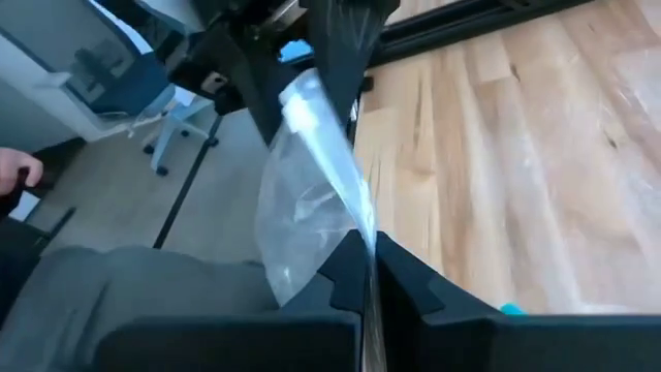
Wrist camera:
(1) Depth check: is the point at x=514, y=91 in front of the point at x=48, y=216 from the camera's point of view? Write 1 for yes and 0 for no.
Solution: 1
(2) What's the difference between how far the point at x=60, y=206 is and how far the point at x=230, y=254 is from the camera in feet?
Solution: approximately 3.6 feet
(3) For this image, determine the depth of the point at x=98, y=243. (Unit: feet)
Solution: approximately 6.5 feet
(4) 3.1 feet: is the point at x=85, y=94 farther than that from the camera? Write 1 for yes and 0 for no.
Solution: 1
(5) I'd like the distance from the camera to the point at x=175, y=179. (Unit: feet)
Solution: approximately 6.7 feet
